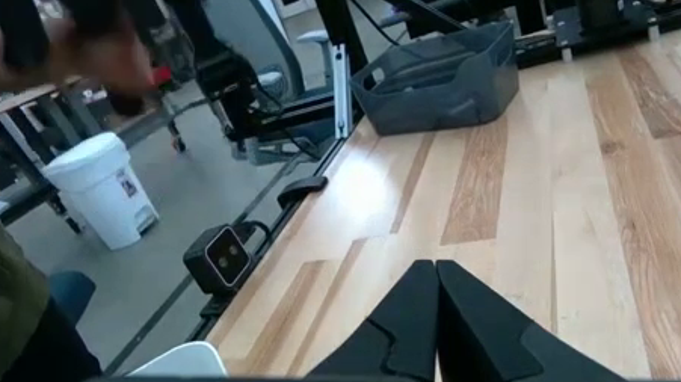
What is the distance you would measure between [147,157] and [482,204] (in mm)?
4553

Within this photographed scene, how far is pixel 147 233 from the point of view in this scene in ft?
10.122

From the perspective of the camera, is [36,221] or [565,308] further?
[36,221]

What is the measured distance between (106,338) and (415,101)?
2.031 m

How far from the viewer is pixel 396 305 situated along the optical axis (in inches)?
3.11

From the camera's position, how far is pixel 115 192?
2947 mm

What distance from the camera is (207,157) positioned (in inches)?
157.03

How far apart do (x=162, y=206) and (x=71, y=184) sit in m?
0.648

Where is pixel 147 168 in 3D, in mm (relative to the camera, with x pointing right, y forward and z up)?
(-1633, 4347, 191)

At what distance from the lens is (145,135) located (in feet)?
14.022

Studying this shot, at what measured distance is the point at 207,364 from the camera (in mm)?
253

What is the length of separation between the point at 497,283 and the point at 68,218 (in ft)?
12.715

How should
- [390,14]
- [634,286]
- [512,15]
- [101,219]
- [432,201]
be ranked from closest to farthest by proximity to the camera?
[634,286], [432,201], [390,14], [512,15], [101,219]

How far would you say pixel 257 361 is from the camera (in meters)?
0.359

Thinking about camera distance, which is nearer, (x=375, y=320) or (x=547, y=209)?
(x=375, y=320)

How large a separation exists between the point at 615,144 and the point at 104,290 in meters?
2.663

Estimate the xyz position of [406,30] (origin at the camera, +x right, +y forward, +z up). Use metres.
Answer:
(0.108, 0.785, 0.258)

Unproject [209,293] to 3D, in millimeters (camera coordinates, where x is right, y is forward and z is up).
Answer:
(-122, 471, -96)

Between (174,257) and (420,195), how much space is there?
2362 millimetres

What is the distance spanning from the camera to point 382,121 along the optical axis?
2.138ft

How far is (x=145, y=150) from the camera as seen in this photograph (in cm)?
438.7

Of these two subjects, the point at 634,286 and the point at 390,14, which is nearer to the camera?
the point at 634,286

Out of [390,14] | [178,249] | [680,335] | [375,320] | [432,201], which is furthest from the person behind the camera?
[178,249]
